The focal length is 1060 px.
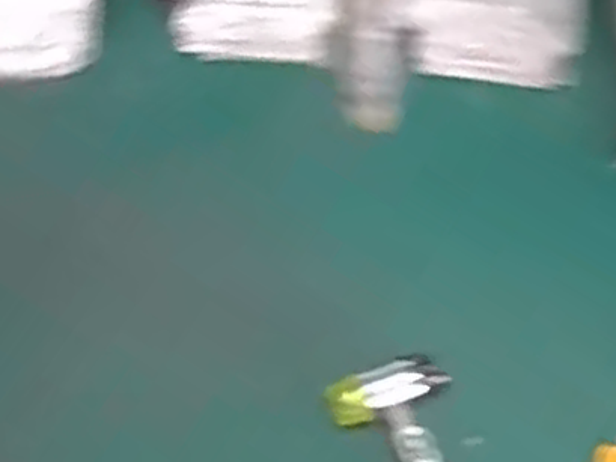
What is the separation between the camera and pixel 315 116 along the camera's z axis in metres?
0.727

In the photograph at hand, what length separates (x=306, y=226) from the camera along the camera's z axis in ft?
2.448

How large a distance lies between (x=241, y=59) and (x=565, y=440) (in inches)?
12.81

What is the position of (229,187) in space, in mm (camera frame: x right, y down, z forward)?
(-54, -30, 725)

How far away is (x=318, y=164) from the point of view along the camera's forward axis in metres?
0.738

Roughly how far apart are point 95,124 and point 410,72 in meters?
0.213

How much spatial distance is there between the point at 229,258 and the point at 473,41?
0.219m

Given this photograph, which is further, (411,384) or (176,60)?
(176,60)

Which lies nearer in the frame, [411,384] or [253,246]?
[411,384]

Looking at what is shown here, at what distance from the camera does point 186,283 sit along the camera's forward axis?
70.7cm

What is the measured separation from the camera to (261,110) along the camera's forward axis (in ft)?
2.364

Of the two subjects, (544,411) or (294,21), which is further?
(294,21)

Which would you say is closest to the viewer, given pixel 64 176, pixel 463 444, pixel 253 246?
pixel 463 444

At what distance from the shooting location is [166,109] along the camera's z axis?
0.696 m

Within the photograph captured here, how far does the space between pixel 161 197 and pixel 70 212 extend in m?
0.066

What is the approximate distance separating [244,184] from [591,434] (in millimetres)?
287

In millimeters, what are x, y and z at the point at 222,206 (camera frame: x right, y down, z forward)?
(-59, -16, 725)

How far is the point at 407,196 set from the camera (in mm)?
749

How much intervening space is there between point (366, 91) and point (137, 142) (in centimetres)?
15.9

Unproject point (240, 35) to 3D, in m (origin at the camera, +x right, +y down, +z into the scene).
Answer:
(-0.045, -0.131, 0.710)

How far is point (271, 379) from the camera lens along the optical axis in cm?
74.8

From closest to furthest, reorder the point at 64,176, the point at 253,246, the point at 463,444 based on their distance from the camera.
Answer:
1. the point at 463,444
2. the point at 64,176
3. the point at 253,246

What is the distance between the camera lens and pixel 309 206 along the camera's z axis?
744 mm
